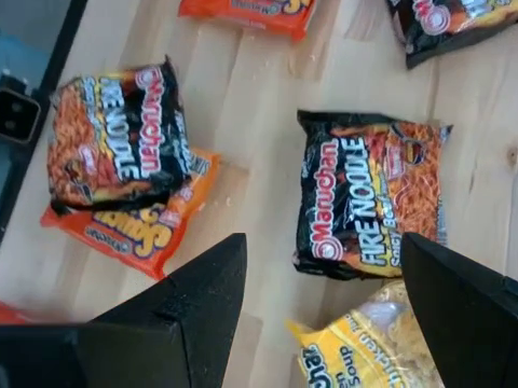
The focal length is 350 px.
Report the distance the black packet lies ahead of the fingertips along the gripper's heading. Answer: 157 mm.
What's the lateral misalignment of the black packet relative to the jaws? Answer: Right by 46 mm.
